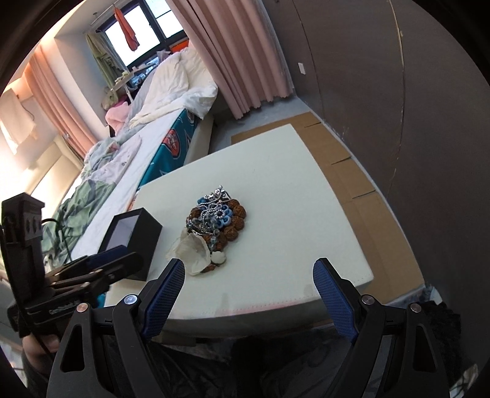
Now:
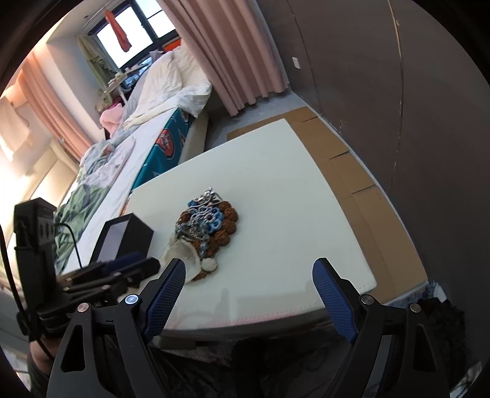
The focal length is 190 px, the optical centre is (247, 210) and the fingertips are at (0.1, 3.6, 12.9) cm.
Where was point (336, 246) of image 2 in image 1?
[337, 246]
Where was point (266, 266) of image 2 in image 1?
[272, 260]
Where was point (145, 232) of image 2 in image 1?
[154, 227]
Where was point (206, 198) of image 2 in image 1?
[216, 196]
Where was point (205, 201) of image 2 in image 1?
[215, 199]
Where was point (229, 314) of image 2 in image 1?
[237, 303]
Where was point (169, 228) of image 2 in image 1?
[178, 223]
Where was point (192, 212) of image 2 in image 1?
[202, 209]
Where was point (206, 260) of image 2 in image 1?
[216, 253]
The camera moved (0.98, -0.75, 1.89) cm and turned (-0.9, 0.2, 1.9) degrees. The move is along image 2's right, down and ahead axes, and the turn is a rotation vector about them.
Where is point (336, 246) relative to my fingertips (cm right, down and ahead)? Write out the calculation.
Same point in image 1: (337, 246)
Lens distortion: small
Without the rotation = (337, 246) rotated by (0.9, -0.2, -1.9) degrees = (337, 240)
Parallax in y = 240 − 246 = -6 px, too small to triangulate
Depth ≈ 17.9 cm
Right of the camera ≈ 9.2 cm
Down from the camera ≈ 3.8 cm
From the fingertips = (right, down, depth) − fingertips = (9.2, 3.8, 17.9) − (0.1, 3.6, 12.9) = (9.1, 0.2, 5.0) cm
Is that point where the fingertips would close? no
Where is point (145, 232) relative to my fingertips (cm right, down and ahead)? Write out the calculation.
Same point in image 1: (154, 227)
Lens distortion: too large to triangulate
Depth ≈ 29.9 cm
Right of the camera ≈ -18.1 cm
Down from the camera ≈ 3.9 cm
From the fingertips = (right, down, depth) − fingertips = (-18.1, 3.9, 29.9) − (0.1, 3.6, 12.9) = (-18.2, 0.3, 17.0) cm
Is that point where the fingertips would close? no
